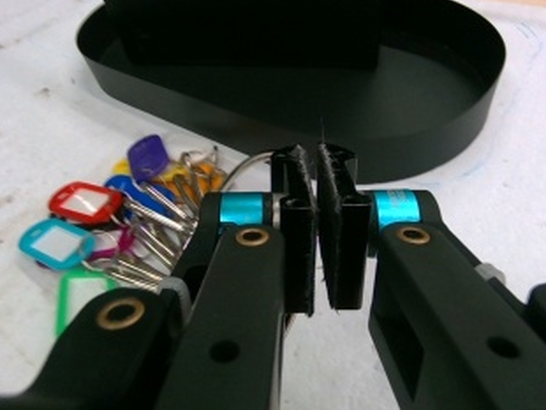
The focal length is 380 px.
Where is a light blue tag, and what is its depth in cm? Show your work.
Pixel: (53, 243)
Opposite edges: (45, 266), (67, 223)
Size in the image = √((67 − 45)² + (266 − 223)²) = 48 px
Actual size ≈ 2.2 cm
Distance = focal length × actual size / size in the image = 380 × 2.2 / 48 = 17.4 cm
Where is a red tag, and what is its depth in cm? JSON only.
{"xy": [83, 201], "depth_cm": 19.1}
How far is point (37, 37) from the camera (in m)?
0.356
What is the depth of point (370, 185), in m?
0.189
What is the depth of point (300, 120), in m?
0.227
